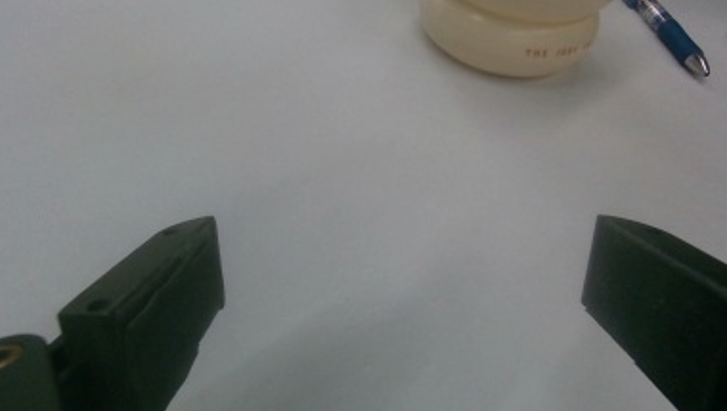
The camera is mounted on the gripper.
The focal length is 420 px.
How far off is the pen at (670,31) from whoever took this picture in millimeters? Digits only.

273

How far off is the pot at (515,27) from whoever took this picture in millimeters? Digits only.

207

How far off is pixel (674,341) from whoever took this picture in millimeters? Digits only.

70

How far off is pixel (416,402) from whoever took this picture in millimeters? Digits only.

127

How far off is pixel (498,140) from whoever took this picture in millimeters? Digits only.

204

